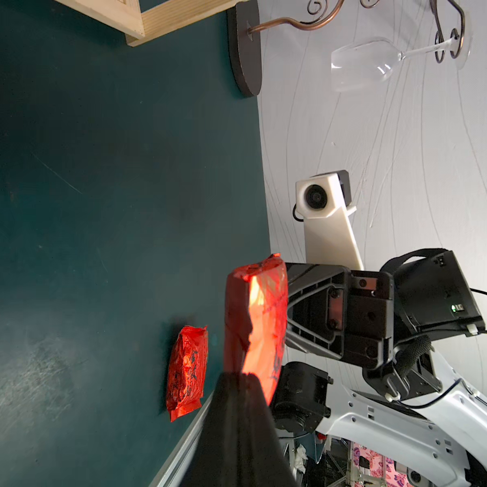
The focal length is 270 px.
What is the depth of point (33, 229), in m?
0.19
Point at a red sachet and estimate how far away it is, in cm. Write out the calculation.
Position in the image: (191, 349)
Endpoints: (168, 372), (204, 376)
Span in the image = √((204 - 168)² + (376 - 372)²) = 36 px
Actual span ≈ 4.4 cm
Depth = focal length · actual span / span in the image = 270 · 4.4 / 36 = 33.0 cm
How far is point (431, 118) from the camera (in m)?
0.53
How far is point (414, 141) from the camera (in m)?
0.55
